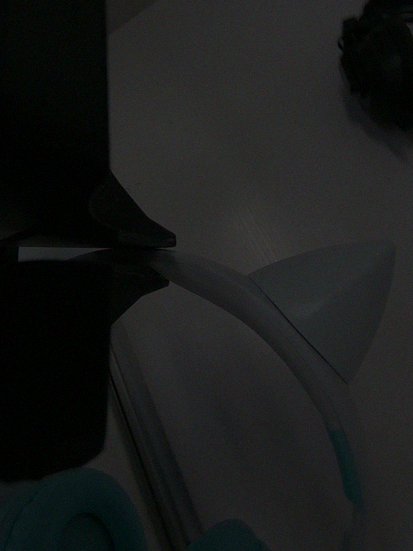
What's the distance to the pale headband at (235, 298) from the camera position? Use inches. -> 4.4
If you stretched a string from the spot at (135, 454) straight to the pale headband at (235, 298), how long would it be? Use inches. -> 11.6
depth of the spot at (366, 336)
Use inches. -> 4.4
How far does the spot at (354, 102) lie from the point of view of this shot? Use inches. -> 14.4
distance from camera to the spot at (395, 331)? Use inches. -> 11.8
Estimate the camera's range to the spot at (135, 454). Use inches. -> 13.3
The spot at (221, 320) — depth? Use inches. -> 13.6
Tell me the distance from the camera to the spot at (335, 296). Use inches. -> 4.2
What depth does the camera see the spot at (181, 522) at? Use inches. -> 12.2
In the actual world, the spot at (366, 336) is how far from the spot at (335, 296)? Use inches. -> 0.7
